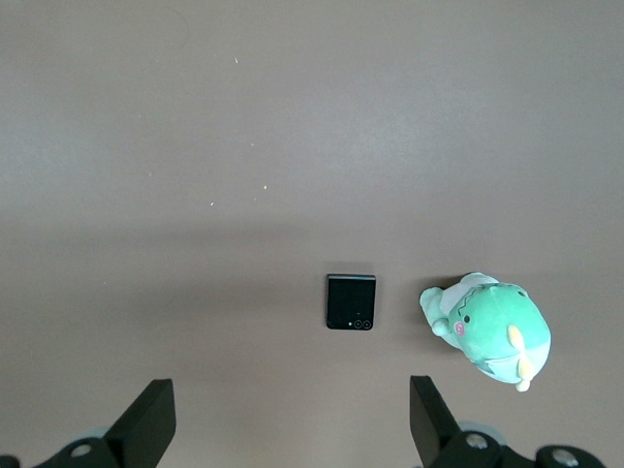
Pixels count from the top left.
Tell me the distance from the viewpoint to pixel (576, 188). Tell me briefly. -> It's roughly 57.0 centimeters from the lens.
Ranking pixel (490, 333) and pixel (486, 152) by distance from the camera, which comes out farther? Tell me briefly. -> It would be pixel (486, 152).
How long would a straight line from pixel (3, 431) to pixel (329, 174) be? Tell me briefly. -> Roughly 66.5 centimeters in a straight line.
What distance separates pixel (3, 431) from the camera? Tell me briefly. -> I'd say 64.6 centimeters.
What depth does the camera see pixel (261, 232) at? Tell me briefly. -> I'd say 59.0 centimeters.
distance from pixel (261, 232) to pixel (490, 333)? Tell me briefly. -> About 33.1 centimeters.
